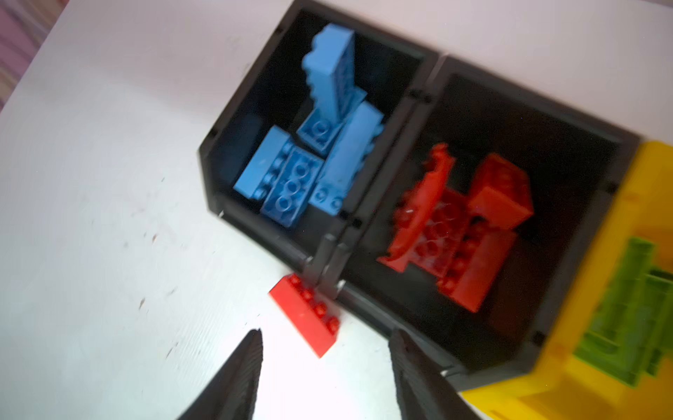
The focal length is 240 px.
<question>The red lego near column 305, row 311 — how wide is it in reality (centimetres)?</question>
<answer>2.9 centimetres</answer>
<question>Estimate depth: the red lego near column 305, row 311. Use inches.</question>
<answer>7.8 inches</answer>
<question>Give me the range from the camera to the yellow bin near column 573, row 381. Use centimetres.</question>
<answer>18.5 centimetres</answer>
